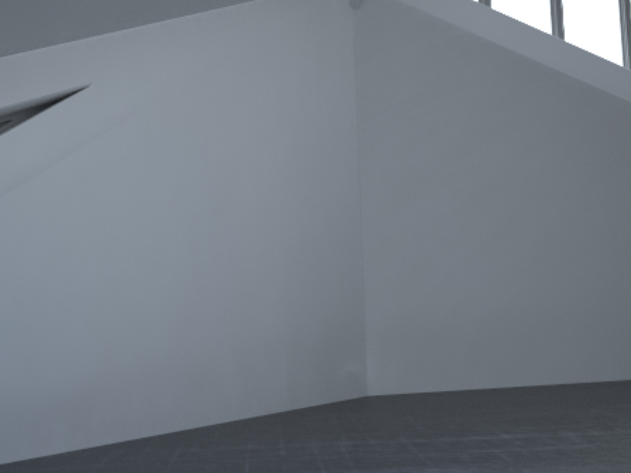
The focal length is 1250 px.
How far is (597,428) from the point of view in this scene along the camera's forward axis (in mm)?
12673

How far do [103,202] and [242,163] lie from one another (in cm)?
276

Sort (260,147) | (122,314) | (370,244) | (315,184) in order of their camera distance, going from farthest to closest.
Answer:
(370,244) > (315,184) > (260,147) > (122,314)

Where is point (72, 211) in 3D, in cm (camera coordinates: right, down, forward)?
(-240, -26, 1243)

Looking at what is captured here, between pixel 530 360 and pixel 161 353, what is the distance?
7047 mm

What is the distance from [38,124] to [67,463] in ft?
10.6

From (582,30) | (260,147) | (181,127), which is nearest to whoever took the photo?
(181,127)

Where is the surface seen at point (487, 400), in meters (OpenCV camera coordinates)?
(2.23, 2.10, 16.47)

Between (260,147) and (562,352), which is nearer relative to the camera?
(260,147)

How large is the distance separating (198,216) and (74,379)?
2.76m

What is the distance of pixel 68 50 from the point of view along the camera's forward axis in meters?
12.8

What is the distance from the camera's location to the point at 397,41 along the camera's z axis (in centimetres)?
1836

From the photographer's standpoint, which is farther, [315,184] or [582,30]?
[582,30]

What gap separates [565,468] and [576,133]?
10126 millimetres

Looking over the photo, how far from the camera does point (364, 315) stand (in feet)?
58.8

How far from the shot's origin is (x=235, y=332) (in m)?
14.9

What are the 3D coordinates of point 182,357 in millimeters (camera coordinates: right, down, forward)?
(-1460, 1324, 13979)

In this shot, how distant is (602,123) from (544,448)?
9.26 meters

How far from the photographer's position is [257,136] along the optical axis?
15.6 meters

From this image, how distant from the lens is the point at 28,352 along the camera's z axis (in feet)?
38.7

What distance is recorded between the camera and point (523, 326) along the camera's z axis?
1873 centimetres

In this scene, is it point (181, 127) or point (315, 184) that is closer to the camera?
point (181, 127)

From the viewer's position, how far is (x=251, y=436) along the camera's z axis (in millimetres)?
12999
